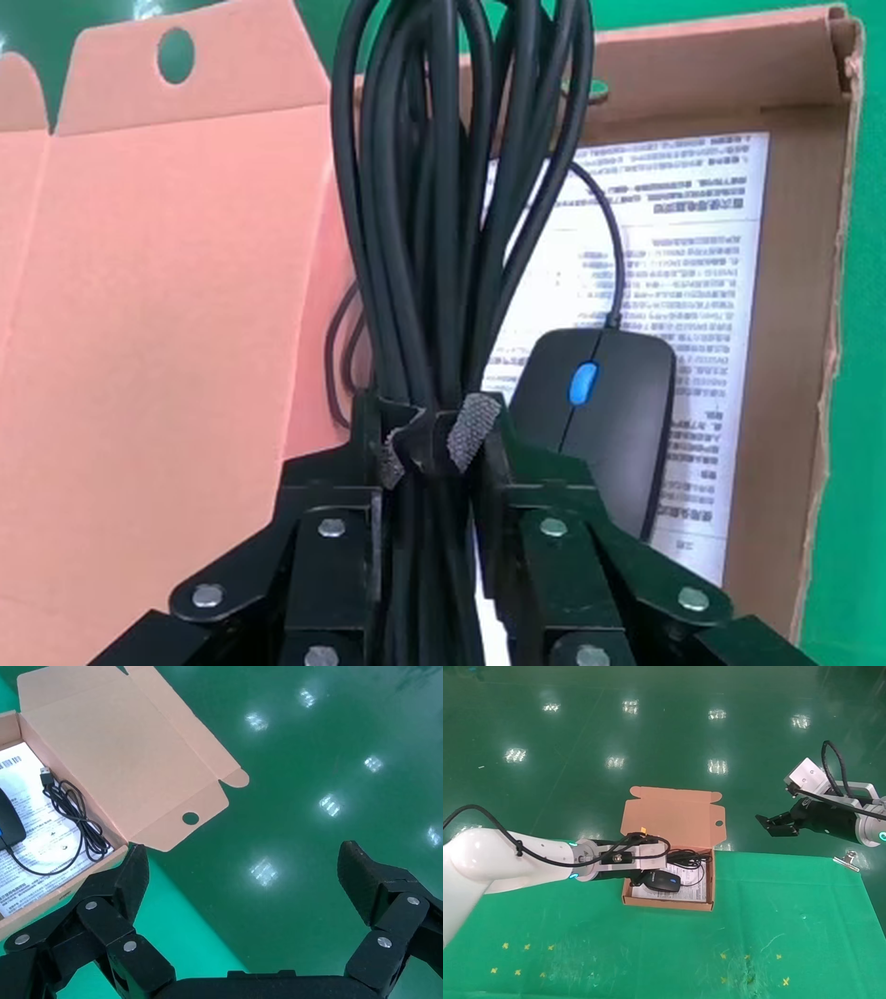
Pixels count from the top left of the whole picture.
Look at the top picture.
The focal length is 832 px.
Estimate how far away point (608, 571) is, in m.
0.117
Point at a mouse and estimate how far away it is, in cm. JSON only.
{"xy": [601, 416], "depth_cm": 28.0}
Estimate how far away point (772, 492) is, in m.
0.264
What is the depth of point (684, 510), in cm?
27.6
